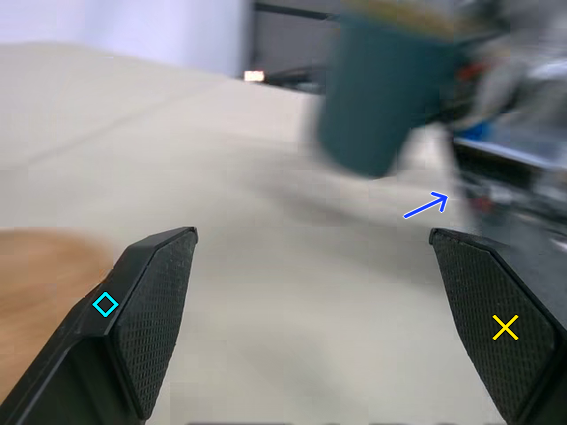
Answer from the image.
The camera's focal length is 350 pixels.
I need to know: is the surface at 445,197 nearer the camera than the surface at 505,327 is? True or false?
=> False.
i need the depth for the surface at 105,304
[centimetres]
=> 6.1 cm.
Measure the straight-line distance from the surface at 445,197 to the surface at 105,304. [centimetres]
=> Best guess: 35.8 cm.
